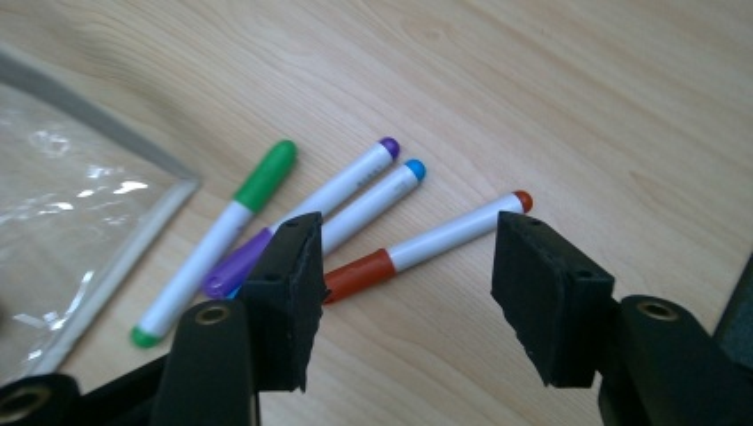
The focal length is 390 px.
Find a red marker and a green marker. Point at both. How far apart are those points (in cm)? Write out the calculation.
Red marker: pixel (377, 267), depth ≈ 20.7 cm
Green marker: pixel (253, 196), depth ≈ 21.4 cm
Gap in the image plane ≈ 7.9 cm
Depth gap = 21.4 − 20.7 = 0.7 cm
Straight-line distance = √(gap in the image plane² + depth gap²) = √(7.9² + 0.7²) = 7.9 cm
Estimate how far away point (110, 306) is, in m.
0.211
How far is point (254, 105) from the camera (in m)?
0.247
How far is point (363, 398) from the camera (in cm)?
20.0
